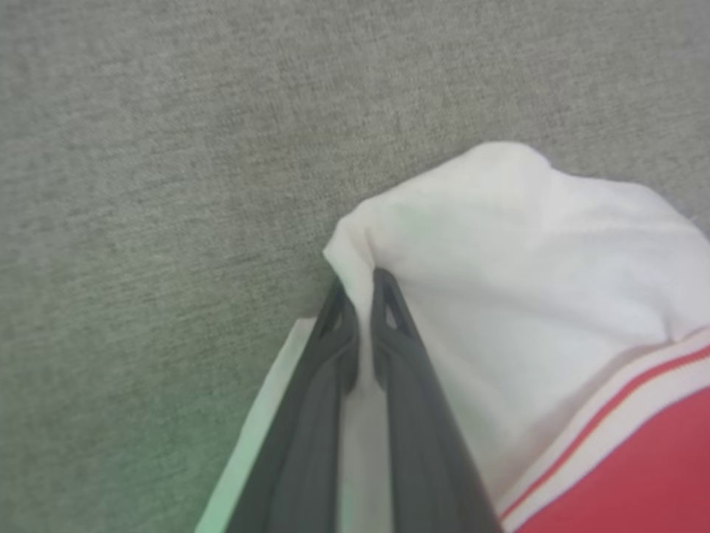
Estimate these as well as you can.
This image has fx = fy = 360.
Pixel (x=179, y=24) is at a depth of 90 millimeters.
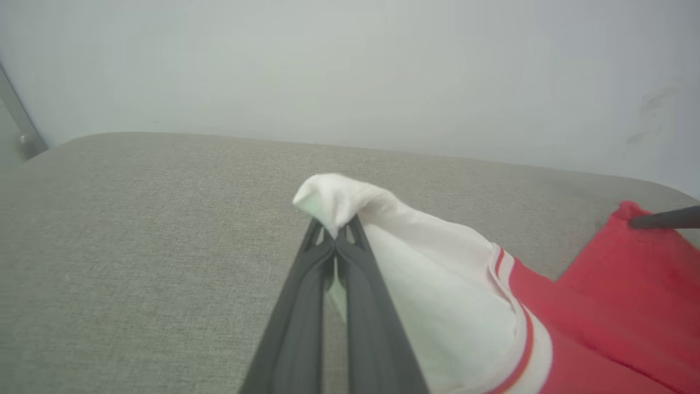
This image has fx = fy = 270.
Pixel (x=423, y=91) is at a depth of 547 millimeters.
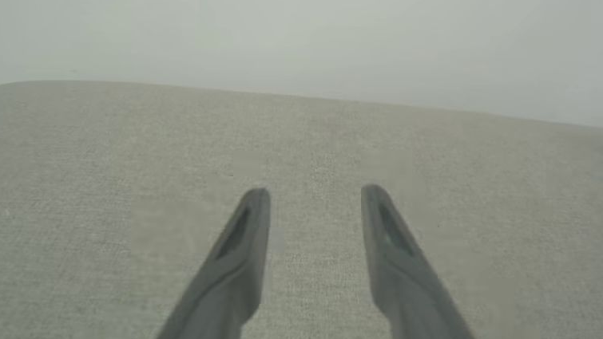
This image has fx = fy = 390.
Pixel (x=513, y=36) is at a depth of 614 millimeters.
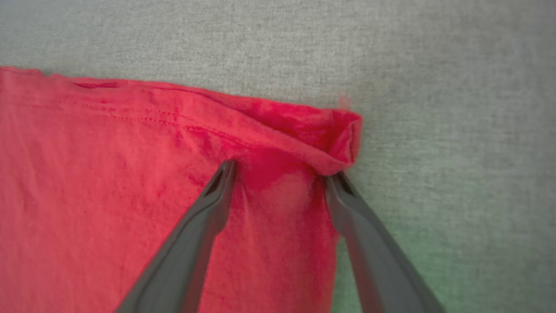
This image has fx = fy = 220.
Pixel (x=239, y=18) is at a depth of 113 millimeters.
